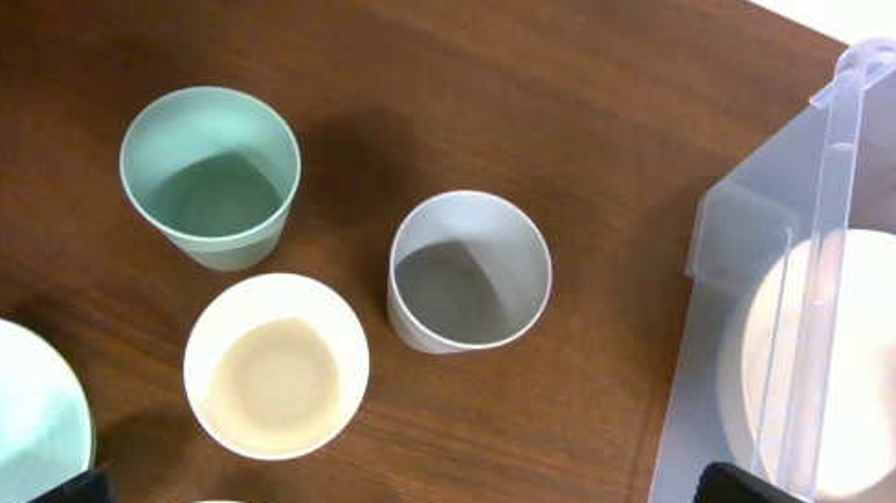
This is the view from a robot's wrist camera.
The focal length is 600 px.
Q1. choose one, left or right: which side of the pale green cup at (212, 147) is the container at (880, 164) on in the picture?
A. right
B. left
A1. A.

Q2. After the gripper moves 0.4 meters in its pointing direction, are the fingertips beyond the point level with the container at (880, 164)?
A. No
B. Yes
A2. B.

